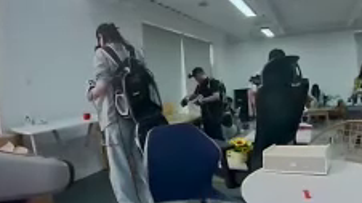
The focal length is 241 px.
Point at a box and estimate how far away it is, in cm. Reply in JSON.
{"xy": [295, 157], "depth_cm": 84.2}
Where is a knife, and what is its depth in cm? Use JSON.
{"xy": [306, 194], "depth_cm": 68.3}
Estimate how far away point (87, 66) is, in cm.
305.2
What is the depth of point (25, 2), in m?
2.229
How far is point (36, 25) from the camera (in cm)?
236.6
